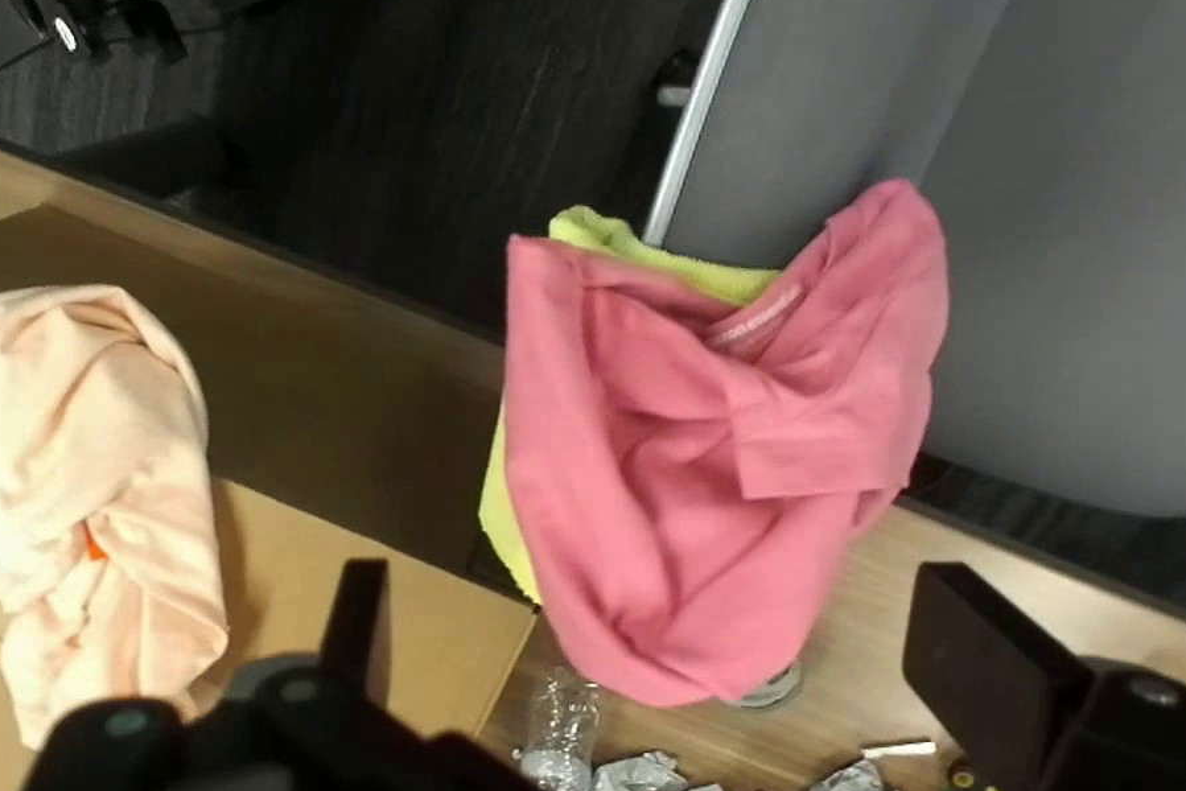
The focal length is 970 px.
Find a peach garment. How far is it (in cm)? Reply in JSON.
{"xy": [32, 497], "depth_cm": 52.3}
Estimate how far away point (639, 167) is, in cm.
139.0
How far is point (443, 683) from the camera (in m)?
0.578
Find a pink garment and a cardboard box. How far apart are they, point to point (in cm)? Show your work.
Pink garment: pixel (717, 472), depth ≈ 33.7 cm
Cardboard box: pixel (288, 543), depth ≈ 55.4 cm
Gap in the image plane ≈ 19.5 cm
Depth gap = 55.4 - 33.7 = 21.7 cm
Total distance = √(gap in the image plane² + depth gap²) = √(19.5² + 21.7²) = 29.2 cm
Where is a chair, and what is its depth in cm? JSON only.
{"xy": [1100, 326], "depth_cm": 82.1}
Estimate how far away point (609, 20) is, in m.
1.313
